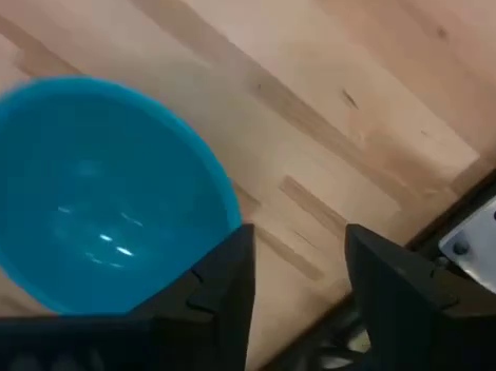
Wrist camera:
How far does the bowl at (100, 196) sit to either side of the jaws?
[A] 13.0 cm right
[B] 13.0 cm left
B
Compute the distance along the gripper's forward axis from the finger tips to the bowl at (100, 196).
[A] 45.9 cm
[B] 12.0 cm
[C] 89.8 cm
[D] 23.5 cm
B
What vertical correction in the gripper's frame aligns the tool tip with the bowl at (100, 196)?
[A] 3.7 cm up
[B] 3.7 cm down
B
